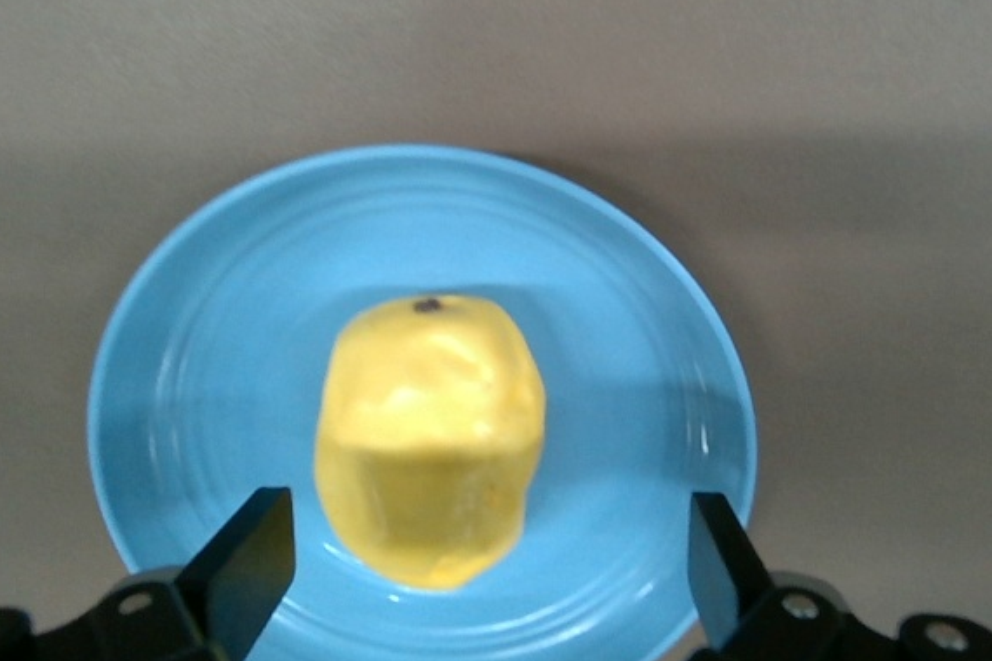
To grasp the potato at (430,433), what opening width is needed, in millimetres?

59

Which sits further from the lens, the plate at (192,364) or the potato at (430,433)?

plate

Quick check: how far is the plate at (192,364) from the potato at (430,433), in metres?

0.091

